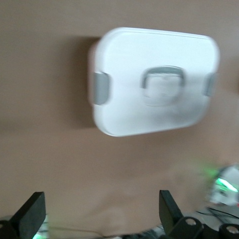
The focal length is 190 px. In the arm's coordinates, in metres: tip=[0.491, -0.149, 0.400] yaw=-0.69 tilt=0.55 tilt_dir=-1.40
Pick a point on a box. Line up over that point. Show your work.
Box: at (154, 45)
Spot straight below the gripper: (45, 87)
Offset right in the image: about 0.226 m
Offset up in the image: about 0.098 m
Image right, in the arm's axes = (cos(yaw), sin(yaw)) = (cos(-0.69), sin(-0.69)) = (0.771, -0.637)
Image up, in the arm's axes = (-sin(yaw), cos(yaw)) = (0.637, 0.771)
Move = offset right * image right + offset up * image up = 0.226 * (0.771, -0.637) + 0.098 * (0.637, 0.771) = (0.237, -0.068) m
Target = tip + move = (0.491, -0.149) + (0.237, -0.068) = (0.728, -0.217) m
Length of the move = sqrt(0.237^2 + (-0.068)^2) = 0.247 m
Lined up to begin with (within 0.02 m)? 0.247 >= 0.02, so no
